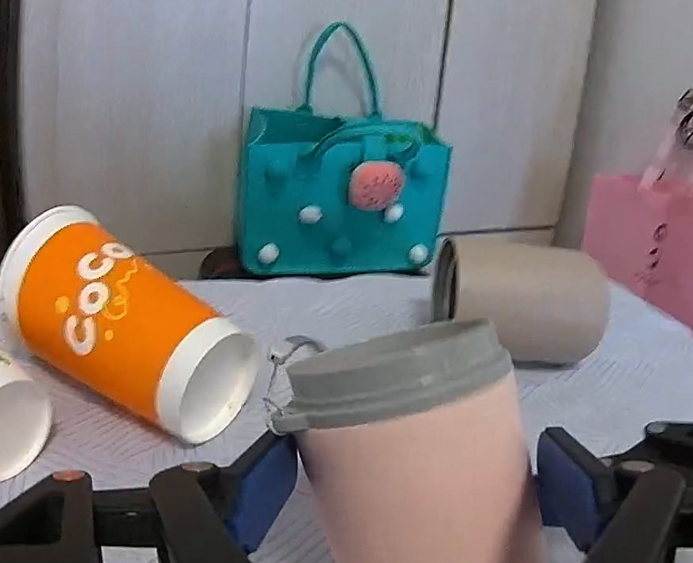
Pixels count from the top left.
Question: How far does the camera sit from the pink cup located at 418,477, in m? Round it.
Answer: ~0.12 metres.

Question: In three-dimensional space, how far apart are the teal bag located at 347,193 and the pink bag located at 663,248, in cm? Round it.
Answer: ~53 centimetres.

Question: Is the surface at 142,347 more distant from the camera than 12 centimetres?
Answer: Yep.

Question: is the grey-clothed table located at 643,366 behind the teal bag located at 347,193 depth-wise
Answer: Nope.

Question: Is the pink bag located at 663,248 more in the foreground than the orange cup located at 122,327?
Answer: Nope.

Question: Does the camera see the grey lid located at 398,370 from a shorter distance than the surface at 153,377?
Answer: Yep.

